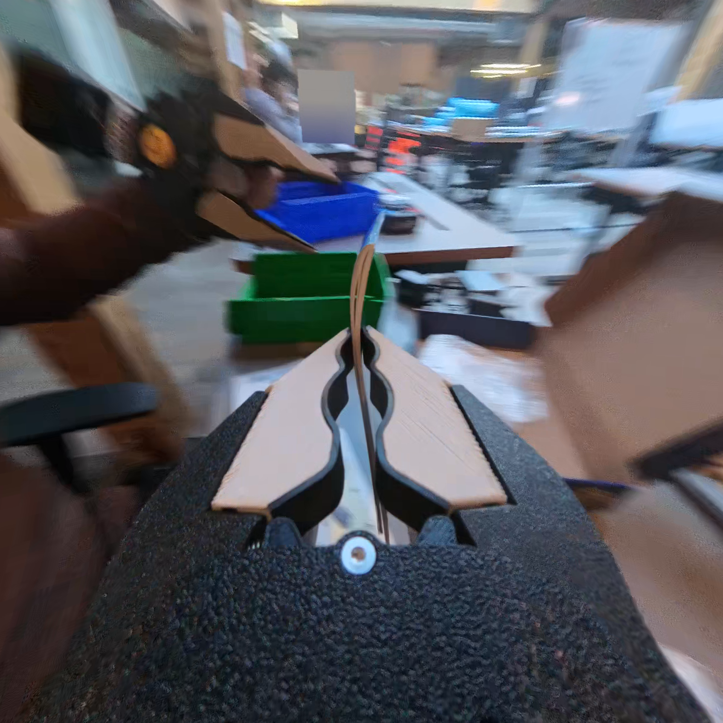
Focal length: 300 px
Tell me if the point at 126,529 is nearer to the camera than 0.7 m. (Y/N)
Y
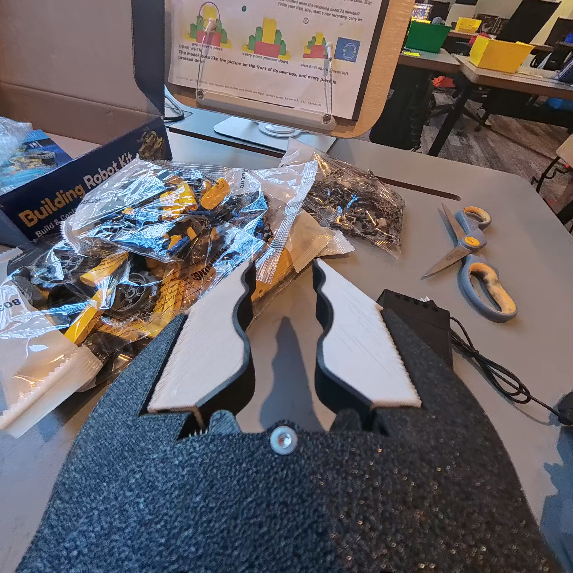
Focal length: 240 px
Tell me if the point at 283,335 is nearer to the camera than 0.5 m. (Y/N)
Y
